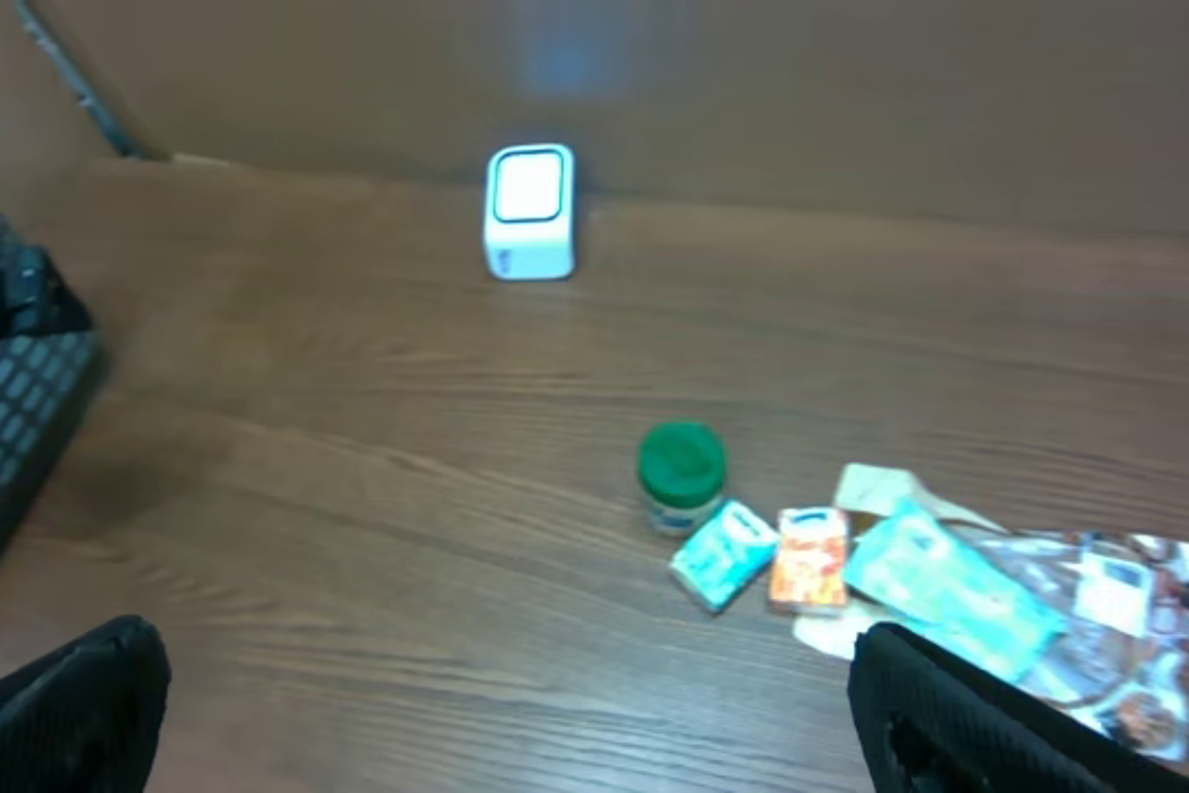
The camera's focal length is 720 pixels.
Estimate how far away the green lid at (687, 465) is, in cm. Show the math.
Physical span ≈ 6.2 cm
Endpoints: (639, 465), (725, 465)
Span in the image = 725 - 639 = 86 px
Distance from the camera = focal length × physical span / span in the image = 720 × 6.2 / 86 = 51.9 cm
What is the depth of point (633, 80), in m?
0.700
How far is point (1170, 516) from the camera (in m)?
0.523
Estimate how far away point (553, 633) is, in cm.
56.4
